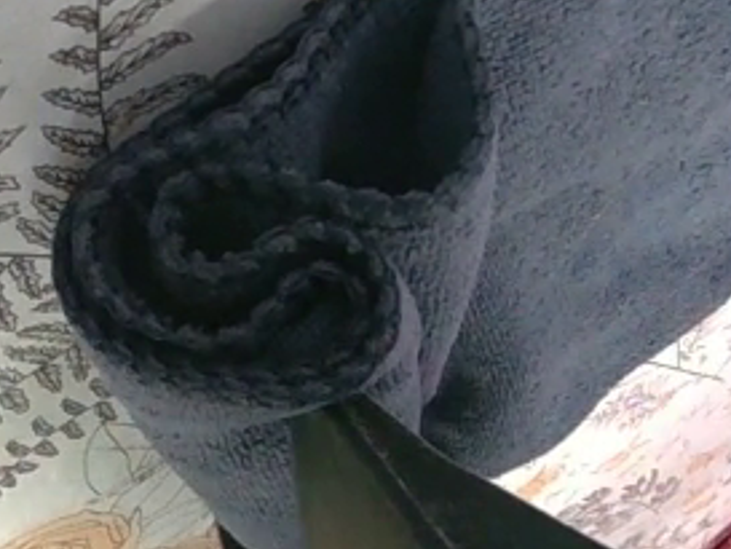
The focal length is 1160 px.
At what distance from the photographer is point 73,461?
0.180 m

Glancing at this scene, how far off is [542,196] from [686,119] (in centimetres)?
3.1

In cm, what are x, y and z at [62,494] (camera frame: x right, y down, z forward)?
(-5.0, 3.6, 18.5)

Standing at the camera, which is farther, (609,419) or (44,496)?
(609,419)

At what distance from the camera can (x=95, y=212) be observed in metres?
0.125

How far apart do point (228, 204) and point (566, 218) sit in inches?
3.14

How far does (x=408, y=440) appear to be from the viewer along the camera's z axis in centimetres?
11.5

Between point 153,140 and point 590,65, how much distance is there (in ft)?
0.218

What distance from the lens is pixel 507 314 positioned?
0.202 metres

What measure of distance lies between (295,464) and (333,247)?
35mm

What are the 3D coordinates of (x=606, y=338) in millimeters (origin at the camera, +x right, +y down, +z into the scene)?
(46, 12, 242)

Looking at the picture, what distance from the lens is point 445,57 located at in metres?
0.142

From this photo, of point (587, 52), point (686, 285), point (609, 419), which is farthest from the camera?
point (609, 419)

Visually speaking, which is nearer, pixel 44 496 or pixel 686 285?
pixel 44 496

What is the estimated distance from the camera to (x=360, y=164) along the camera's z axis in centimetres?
14.7

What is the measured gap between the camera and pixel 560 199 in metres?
0.188

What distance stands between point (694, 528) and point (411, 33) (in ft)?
1.532

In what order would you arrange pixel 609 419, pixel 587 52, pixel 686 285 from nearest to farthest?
pixel 587 52
pixel 686 285
pixel 609 419

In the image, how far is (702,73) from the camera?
190 mm

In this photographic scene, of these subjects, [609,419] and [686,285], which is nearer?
[686,285]

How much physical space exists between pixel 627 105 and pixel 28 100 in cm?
9.7

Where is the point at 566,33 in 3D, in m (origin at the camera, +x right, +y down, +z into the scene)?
(0.025, -0.031, 0.157)

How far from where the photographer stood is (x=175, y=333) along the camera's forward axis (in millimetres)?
126
